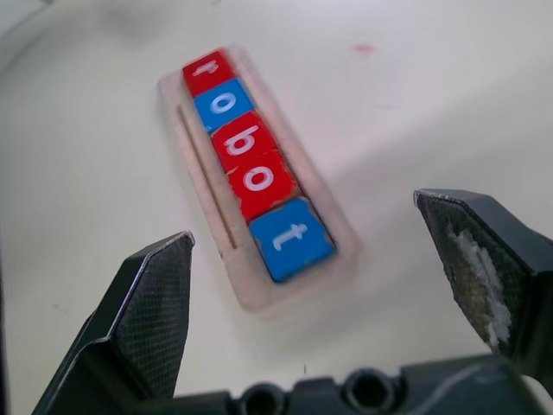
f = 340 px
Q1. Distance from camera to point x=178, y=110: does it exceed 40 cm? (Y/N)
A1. N

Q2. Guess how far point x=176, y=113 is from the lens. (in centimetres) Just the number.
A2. 20.3

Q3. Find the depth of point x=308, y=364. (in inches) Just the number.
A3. 5.5

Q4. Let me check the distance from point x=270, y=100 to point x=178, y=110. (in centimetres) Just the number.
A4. 5.5

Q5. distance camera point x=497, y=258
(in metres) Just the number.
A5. 0.065

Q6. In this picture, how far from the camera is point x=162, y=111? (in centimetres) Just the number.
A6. 21.0

